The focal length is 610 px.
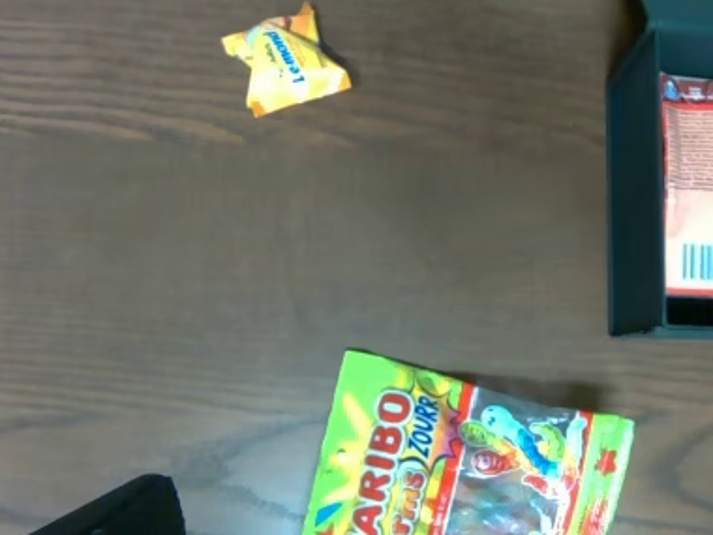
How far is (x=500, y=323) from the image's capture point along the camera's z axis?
1.305ft

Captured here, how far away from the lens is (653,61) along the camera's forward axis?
0.342 meters

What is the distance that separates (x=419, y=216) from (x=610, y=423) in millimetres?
182

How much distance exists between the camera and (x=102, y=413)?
0.410 m

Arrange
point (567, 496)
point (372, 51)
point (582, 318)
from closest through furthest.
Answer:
point (567, 496), point (582, 318), point (372, 51)

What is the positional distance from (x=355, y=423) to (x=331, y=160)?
0.175m

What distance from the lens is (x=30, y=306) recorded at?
16.70 inches

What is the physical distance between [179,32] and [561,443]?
1.223ft

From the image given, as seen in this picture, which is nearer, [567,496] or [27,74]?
[567,496]

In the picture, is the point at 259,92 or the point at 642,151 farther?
the point at 259,92

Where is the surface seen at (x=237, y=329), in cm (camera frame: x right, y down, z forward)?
(-7.5, 4.1, 41.1)

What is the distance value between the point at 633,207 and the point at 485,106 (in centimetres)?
12.6

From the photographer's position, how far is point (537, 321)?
396 mm

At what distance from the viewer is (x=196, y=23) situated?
44.8cm

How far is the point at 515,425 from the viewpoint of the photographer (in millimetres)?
360

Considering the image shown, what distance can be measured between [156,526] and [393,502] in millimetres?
289

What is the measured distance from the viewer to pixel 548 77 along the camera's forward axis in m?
0.423

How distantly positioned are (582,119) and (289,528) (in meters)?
0.337

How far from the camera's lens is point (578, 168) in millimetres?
410

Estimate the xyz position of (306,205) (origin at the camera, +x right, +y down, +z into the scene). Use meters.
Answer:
(-0.031, -0.041, 0.421)

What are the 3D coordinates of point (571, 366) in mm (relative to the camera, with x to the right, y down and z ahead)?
(144, 66, 389)

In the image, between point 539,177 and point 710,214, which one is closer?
point 710,214

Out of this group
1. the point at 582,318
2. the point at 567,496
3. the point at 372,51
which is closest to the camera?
the point at 567,496
